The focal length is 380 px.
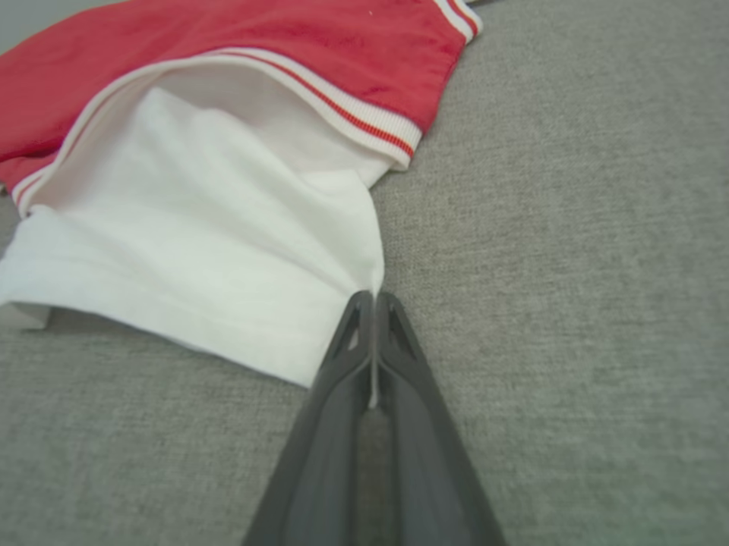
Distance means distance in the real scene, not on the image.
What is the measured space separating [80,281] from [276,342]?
6.1cm

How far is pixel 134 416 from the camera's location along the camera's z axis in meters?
0.094

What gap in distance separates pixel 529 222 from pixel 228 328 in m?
0.085

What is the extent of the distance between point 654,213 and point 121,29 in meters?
0.280

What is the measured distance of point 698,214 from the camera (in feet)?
0.302

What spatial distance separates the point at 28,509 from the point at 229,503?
5.6 cm

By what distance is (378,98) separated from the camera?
4.84 inches

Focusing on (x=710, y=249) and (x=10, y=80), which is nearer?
(x=710, y=249)

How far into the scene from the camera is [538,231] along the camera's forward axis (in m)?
0.098

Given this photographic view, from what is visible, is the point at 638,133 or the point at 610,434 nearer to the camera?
the point at 610,434

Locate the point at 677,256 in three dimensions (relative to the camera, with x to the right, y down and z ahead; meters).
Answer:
(0.074, -0.004, 0.087)

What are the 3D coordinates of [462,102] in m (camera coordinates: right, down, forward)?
(0.036, -0.062, 0.135)

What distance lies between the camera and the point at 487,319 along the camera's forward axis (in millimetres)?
88

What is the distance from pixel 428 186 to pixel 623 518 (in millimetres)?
90

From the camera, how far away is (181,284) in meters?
0.107

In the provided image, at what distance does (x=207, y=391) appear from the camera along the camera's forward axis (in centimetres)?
9.3

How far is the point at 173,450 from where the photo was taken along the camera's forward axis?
87mm

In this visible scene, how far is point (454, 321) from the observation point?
0.294 feet

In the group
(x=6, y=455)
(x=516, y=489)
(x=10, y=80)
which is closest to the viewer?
(x=516, y=489)

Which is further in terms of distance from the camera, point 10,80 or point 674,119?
point 10,80

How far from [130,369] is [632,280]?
0.130 meters

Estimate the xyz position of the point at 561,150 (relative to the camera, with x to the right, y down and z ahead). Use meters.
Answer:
(0.059, -0.037, 0.112)

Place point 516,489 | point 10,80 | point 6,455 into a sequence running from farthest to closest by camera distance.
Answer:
point 10,80, point 6,455, point 516,489
